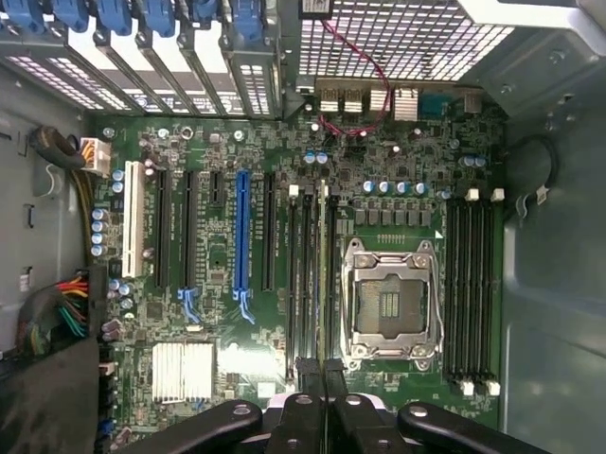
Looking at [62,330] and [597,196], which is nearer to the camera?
[597,196]

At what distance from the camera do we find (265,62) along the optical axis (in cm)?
19.3

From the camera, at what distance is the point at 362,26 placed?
0.627 feet

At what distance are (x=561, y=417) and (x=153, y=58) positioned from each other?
12.56 inches

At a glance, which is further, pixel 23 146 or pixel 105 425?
pixel 105 425

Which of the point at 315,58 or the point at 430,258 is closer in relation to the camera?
the point at 315,58

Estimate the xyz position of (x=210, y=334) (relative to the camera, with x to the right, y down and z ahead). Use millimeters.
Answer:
(-71, 80, 287)

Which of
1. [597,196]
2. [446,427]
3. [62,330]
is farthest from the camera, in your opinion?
[62,330]

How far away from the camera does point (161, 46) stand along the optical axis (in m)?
0.183

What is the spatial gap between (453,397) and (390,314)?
0.279 feet

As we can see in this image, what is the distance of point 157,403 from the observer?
0.284 meters

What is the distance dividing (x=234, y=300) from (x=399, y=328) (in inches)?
5.07

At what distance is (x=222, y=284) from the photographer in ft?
0.945

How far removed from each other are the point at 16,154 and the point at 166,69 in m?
0.102

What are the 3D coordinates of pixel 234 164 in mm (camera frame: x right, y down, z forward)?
(-53, -52, 289)

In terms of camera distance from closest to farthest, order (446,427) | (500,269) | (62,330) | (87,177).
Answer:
(446,427), (62,330), (87,177), (500,269)

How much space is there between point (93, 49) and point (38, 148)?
7.7cm

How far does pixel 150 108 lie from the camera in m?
0.271

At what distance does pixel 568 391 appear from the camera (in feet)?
0.739

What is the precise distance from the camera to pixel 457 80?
258 millimetres

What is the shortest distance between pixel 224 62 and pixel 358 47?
7.8cm

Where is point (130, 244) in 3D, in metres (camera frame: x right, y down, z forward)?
(-0.126, 0.010, 0.273)

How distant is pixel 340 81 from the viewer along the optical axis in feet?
0.860
